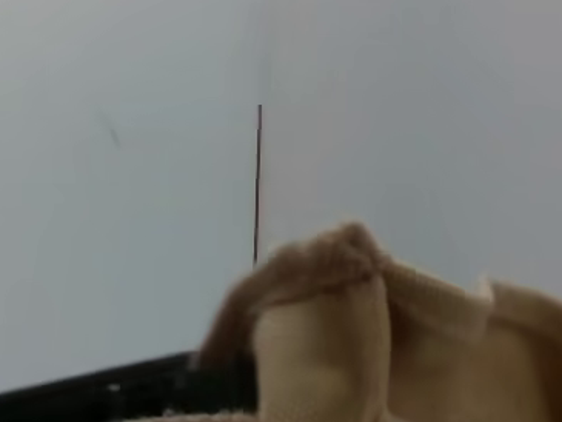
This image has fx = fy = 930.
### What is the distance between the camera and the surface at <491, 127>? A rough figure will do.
Approx. 0.70 m

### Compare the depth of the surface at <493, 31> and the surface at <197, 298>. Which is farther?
The surface at <197, 298>

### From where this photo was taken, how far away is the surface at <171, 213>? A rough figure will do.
Approx. 0.85 m

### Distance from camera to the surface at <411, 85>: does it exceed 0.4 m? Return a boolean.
True

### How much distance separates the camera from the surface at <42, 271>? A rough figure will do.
Approx. 0.78 m

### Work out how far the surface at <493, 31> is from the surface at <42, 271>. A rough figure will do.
Approx. 0.41 m

